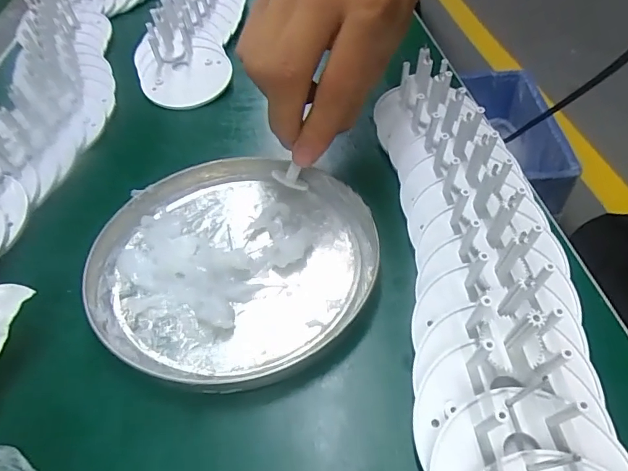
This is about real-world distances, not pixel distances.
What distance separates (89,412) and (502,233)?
177mm

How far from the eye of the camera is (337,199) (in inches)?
9.24

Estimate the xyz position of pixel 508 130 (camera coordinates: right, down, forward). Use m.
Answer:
(0.522, -0.281, 1.228)

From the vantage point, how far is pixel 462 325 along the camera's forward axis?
17.1 centimetres

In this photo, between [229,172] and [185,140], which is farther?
[185,140]

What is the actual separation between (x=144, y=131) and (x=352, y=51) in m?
0.156

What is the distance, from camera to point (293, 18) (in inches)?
7.66

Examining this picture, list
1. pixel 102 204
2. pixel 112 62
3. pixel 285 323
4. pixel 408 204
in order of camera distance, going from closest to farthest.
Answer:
1. pixel 285 323
2. pixel 408 204
3. pixel 102 204
4. pixel 112 62

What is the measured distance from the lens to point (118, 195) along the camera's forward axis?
0.254m

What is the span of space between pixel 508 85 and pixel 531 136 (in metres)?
0.167

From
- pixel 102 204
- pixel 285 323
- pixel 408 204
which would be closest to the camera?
pixel 285 323

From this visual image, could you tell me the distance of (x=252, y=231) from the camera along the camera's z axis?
0.737 ft

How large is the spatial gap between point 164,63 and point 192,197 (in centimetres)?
13.9

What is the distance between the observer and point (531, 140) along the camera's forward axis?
1.148 meters

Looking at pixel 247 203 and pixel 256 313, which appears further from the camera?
pixel 247 203

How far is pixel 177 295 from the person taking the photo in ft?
0.656

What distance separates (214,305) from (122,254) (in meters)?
0.058

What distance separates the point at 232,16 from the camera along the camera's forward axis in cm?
38.5

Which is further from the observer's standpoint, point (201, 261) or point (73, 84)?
point (73, 84)

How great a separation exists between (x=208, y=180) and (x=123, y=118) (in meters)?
0.090

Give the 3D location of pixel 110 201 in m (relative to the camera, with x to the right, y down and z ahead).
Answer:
(-0.112, -0.019, 0.251)

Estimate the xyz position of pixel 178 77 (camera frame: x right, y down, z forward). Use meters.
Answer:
(-0.095, -0.111, 0.322)

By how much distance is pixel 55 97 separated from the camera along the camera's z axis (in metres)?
0.285
